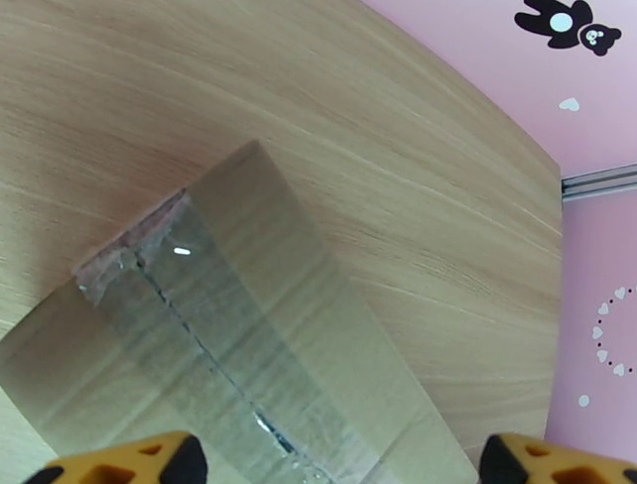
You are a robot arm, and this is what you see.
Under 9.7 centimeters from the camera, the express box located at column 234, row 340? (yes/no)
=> No.
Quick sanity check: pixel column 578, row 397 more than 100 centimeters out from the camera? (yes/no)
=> No.
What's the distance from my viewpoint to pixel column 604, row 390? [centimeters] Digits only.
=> 58.2
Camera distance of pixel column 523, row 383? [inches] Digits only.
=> 21.5
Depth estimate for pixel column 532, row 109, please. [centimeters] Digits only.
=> 57.4
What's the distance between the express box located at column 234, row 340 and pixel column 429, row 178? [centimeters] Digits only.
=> 37.2
